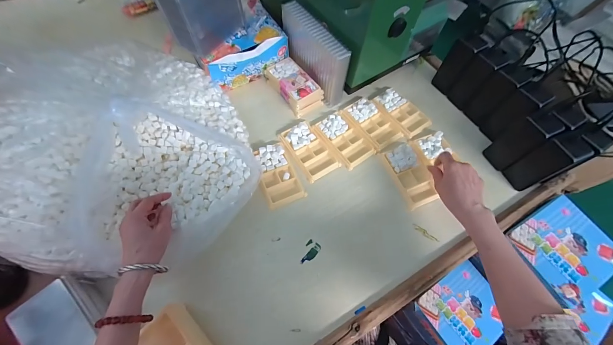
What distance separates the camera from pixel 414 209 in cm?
51.9

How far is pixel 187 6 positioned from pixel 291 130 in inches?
11.58

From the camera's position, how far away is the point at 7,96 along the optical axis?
1.436ft

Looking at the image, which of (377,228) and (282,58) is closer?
(377,228)

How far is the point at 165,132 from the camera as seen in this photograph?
0.498 m

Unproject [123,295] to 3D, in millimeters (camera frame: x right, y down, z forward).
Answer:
(-222, 149, 318)

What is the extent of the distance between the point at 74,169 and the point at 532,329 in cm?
67.4

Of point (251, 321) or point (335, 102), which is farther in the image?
point (335, 102)

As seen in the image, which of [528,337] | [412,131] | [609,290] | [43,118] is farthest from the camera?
[609,290]

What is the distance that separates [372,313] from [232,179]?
0.331 m

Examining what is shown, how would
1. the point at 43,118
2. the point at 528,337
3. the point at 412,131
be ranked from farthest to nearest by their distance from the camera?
the point at 412,131 > the point at 43,118 > the point at 528,337

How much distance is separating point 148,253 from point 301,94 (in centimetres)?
42.6

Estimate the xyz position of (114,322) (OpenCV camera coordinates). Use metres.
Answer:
(-0.218, 0.170, 0.296)

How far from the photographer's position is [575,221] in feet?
1.630

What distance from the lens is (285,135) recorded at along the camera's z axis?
1.892ft

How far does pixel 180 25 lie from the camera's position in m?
0.493

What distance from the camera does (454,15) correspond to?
1.787 m

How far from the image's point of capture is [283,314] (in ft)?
1.440

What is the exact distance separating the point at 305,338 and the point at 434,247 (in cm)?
27.6

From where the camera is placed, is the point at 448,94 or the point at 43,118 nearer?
the point at 43,118

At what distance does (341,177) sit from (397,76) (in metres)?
0.345

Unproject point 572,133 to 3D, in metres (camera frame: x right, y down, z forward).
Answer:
(0.446, -0.065, 0.438)

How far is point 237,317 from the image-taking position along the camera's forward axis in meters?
0.433
